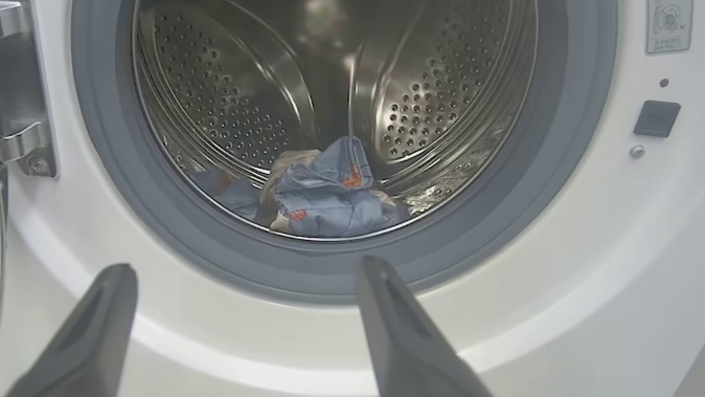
For the log: distance between point (55, 203) and point (671, 108)? (Unit: inches) Answer in JSON.

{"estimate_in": 16.7}

What distance is there between point (118, 8) and point (109, 107)? (Unit: inches) Answer in JSON.

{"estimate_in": 2.7}

Compute the depth of point (75, 142) in camera coordinates. (Unit: inches) Answer in JSON.

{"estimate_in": 13.8}

